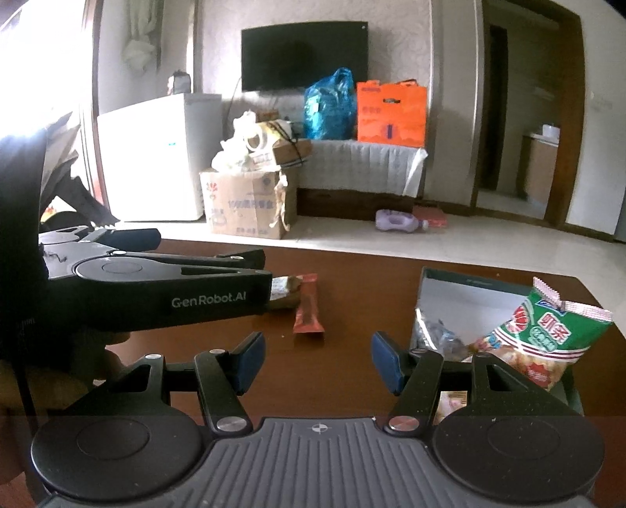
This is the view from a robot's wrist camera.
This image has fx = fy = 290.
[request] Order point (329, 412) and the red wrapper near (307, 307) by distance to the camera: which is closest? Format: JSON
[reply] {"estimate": "point (329, 412)"}
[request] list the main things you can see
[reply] A black gripper, a brown table, snack packets, an open box, a cardboard box, a blue plastic bag, an orange bag, a white cabinet or fridge, and a TV.
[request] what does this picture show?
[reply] A black robot gripper faces a brown table with snack packets and an open box, in a room with a wall-mounted TV, bags and a cardboard box in the background.
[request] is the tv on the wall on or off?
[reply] The TV looks off, its screen is dark.
